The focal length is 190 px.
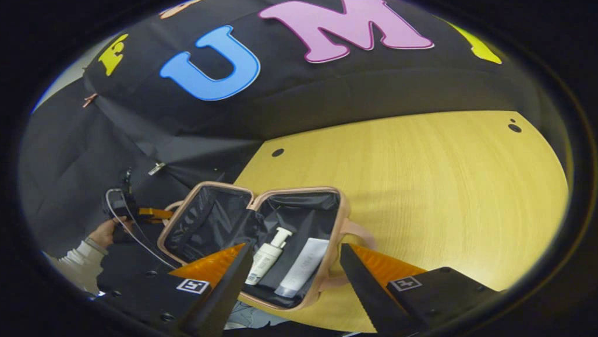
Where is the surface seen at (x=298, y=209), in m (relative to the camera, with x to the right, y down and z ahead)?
(-0.001, 0.101, 0.398)

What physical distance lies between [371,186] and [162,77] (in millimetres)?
728

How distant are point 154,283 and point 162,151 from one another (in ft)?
2.48

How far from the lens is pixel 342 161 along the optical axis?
48.9 centimetres

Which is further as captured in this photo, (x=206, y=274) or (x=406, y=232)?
(x=406, y=232)

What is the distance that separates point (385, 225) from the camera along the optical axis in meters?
0.30

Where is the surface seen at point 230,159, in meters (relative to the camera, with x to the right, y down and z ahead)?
(-0.297, -0.048, 0.770)

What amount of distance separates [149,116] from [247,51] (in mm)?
492

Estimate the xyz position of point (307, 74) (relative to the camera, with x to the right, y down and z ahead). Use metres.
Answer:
(0.025, -0.290, 0.446)

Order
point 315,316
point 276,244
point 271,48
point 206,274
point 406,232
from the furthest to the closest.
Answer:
1. point 271,48
2. point 276,244
3. point 406,232
4. point 315,316
5. point 206,274

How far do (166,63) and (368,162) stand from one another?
694 millimetres

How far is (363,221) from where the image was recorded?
335mm

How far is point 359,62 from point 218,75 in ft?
1.32

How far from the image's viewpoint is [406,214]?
298mm

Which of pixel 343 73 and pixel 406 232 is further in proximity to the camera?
pixel 343 73

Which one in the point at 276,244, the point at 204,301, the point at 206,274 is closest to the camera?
the point at 204,301

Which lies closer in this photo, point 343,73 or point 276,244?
point 276,244

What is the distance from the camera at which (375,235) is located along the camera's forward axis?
11.77 inches

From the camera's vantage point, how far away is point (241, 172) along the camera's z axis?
0.77 meters

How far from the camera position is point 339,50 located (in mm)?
361

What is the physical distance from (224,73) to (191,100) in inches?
6.87

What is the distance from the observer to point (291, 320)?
224 mm

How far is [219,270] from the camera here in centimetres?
9.0
